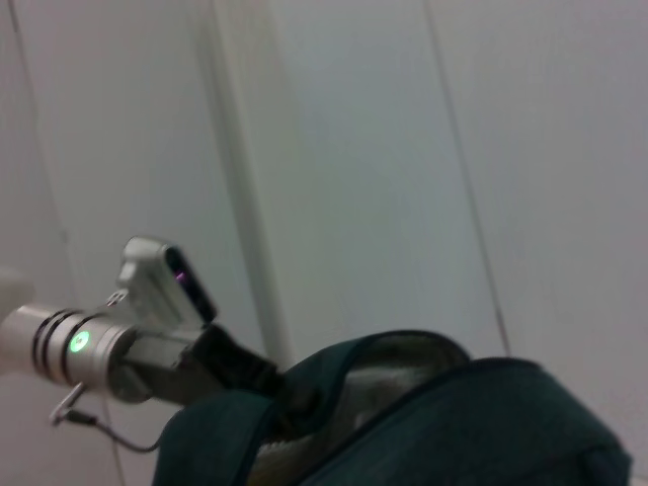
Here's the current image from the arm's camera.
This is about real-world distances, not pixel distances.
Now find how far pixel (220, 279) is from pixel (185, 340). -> approx 102 centimetres
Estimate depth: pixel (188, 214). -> Depth: 142 centimetres.
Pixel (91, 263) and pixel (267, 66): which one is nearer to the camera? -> That would be pixel (267, 66).
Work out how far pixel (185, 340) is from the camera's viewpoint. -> Pixel (185, 340) sits about 42 centimetres away.
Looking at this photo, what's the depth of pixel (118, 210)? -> I'd estimate 140 centimetres.
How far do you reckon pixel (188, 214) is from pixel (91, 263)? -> They're about 24 centimetres apart.
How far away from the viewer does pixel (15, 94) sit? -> Around 137 centimetres.
